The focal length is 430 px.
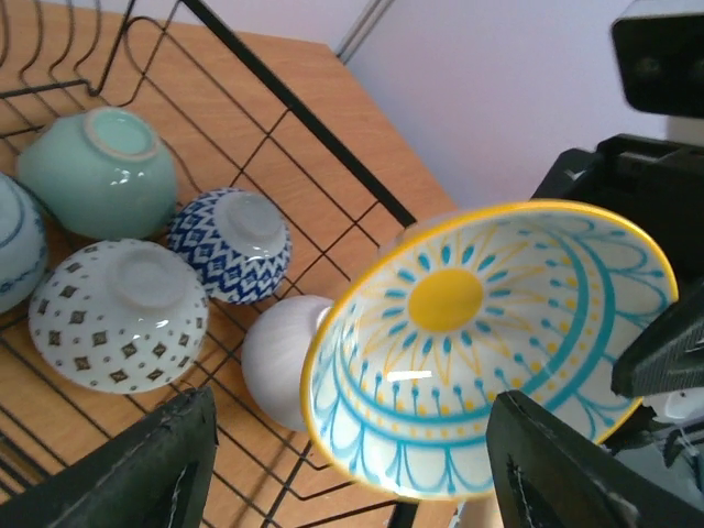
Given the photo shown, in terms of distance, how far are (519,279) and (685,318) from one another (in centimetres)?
5.2

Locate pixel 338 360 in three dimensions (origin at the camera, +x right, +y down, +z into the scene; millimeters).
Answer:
(-4, 35, 151)

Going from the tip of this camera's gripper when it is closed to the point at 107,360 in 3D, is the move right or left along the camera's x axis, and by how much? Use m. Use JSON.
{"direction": "left", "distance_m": 0.151}

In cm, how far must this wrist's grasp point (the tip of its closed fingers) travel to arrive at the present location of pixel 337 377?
5.7

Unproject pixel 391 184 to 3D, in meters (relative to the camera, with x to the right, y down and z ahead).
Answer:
(0.072, -0.129, 0.727)

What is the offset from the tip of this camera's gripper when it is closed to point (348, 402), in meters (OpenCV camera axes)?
(-0.001, 0.017, 0.060)

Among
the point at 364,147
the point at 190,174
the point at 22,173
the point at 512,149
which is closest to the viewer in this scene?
the point at 22,173

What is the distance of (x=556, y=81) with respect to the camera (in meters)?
0.733

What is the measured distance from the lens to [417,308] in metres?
0.169

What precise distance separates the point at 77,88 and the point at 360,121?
18.52 inches

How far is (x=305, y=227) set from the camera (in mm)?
532

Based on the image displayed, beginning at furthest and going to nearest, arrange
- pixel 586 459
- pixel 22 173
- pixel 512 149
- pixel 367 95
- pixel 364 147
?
pixel 367 95 > pixel 512 149 > pixel 364 147 > pixel 22 173 > pixel 586 459

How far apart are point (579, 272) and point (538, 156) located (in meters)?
0.713

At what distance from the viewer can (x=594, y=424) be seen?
158mm

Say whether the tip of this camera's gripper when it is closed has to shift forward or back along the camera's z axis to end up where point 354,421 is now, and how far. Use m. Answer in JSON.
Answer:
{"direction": "forward", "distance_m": 0.060}

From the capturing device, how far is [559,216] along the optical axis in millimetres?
117

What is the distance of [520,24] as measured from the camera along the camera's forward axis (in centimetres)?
73.5

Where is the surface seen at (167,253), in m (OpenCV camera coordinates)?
(-0.131, -0.005, 0.312)

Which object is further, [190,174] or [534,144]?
[534,144]

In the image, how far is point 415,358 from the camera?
0.581ft

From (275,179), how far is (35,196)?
275mm

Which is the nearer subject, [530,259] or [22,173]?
[530,259]

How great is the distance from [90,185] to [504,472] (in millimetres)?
332

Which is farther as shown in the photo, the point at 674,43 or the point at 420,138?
the point at 420,138

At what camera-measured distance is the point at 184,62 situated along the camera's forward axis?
0.562m

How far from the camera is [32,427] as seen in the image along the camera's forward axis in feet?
0.871

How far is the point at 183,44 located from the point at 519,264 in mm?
591
